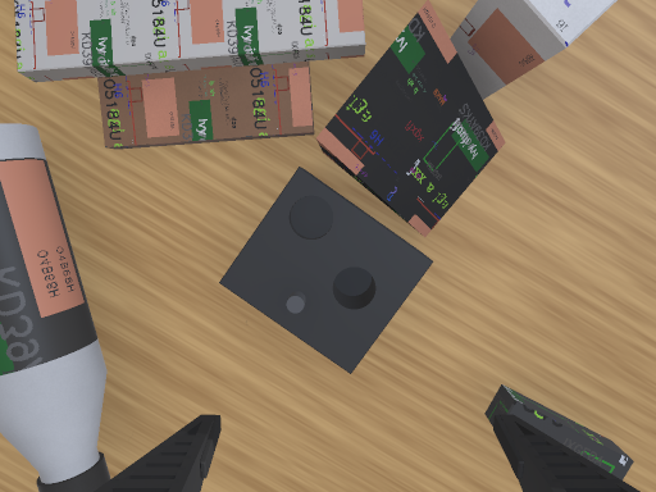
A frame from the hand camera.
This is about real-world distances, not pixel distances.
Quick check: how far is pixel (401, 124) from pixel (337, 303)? 8cm.
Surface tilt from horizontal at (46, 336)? 44°.
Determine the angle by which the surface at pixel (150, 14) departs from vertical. 82°.
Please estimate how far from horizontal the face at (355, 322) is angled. 0°.
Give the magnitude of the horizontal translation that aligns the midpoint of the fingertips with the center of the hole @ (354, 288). 3cm.
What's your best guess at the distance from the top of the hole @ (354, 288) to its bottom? 3cm.
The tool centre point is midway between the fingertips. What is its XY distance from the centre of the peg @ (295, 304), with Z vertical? 3cm.
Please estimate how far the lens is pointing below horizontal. 84°.
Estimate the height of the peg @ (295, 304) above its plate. 1cm.
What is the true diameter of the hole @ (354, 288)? 2cm.
